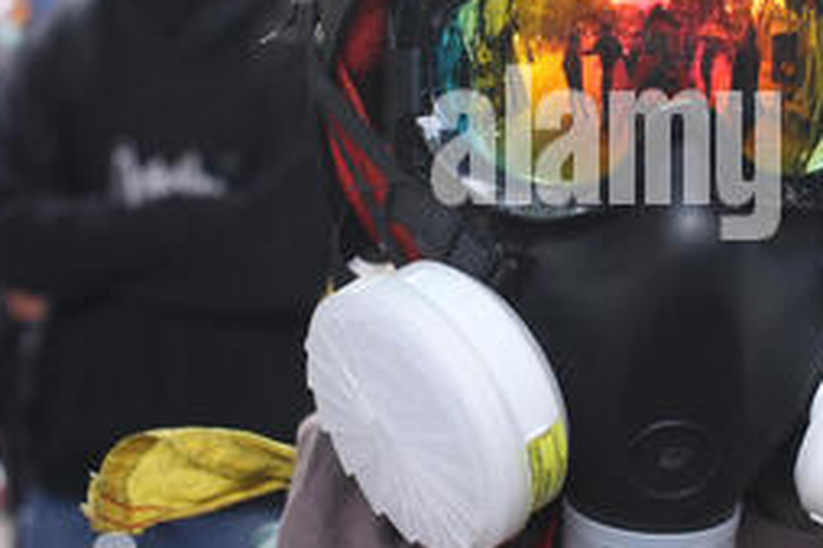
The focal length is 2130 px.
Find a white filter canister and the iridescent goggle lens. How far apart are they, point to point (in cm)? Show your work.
White filter canister: pixel (439, 406), depth ~ 79.1 cm
Iridescent goggle lens: pixel (669, 56), depth ~ 82.0 cm
Difference across the image ~ 15.8 cm
Depth difference = 82.0 - 79.1 = 2.9 cm
Distance = sqrt(difference across the image**2 + depth difference**2) = sqrt(15.8**2 + 2.9**2) = 16.1 cm
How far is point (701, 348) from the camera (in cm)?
82.2
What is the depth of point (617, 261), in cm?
82.0
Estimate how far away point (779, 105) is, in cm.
83.4
